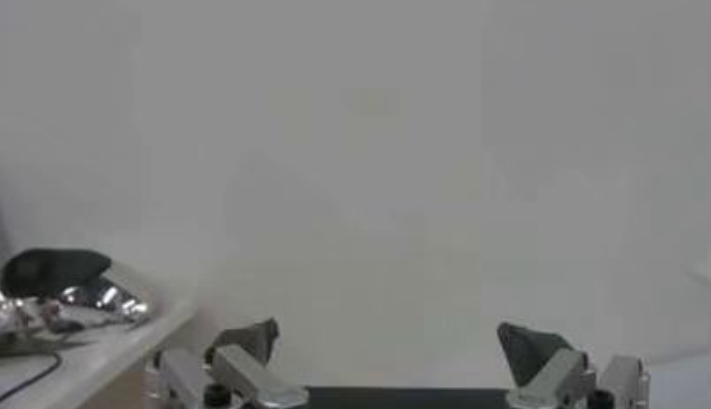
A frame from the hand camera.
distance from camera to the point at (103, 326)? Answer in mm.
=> 672
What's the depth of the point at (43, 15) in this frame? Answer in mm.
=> 715
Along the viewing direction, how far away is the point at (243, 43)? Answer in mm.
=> 683
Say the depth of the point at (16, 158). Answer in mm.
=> 750
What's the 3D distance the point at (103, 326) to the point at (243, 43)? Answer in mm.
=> 363
